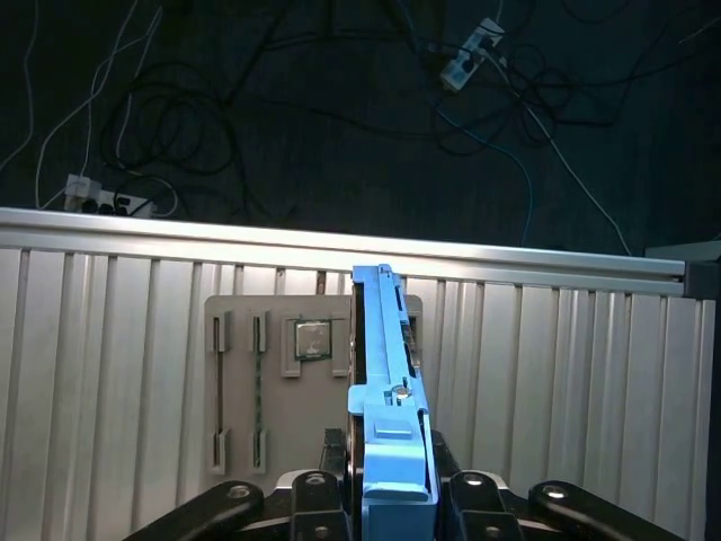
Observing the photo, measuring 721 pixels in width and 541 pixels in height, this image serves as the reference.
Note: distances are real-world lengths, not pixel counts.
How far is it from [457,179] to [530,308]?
0.91m

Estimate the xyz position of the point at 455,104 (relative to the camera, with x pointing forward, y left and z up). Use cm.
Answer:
(129.1, -27.6, 50.1)

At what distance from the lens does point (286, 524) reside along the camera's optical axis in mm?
99

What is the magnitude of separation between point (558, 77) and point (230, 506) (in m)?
1.50

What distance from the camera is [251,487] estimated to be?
0.10 metres

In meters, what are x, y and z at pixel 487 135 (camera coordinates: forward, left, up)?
(1.299, -0.370, 0.412)

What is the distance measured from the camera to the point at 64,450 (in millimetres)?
414

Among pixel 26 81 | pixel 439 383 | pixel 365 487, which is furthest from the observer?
pixel 26 81

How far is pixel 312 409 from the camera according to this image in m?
0.42

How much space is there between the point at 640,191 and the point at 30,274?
149.4cm

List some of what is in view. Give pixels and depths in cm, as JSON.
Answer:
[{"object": "disk", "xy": [389, 384], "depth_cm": 13.6}, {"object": "ribbed metal table", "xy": [103, 373], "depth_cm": 41.8}, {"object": "grey fixture plate", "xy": [305, 384], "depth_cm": 42.3}]

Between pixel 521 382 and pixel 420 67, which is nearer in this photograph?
pixel 521 382

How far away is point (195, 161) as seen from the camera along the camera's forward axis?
1.24 metres

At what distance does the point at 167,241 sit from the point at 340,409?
0.23 meters

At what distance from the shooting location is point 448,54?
1.28 meters

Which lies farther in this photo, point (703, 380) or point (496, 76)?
point (496, 76)

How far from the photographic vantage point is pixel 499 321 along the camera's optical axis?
44.9 cm

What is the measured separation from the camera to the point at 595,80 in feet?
4.31
